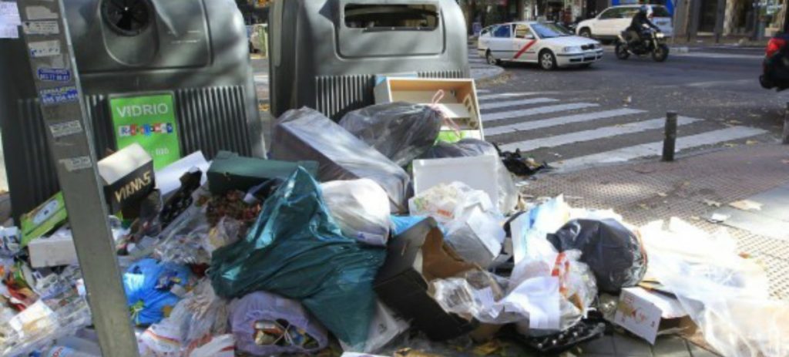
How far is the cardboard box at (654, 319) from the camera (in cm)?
276.6
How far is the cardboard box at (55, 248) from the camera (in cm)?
315.4
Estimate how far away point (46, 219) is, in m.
3.344
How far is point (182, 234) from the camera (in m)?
3.225
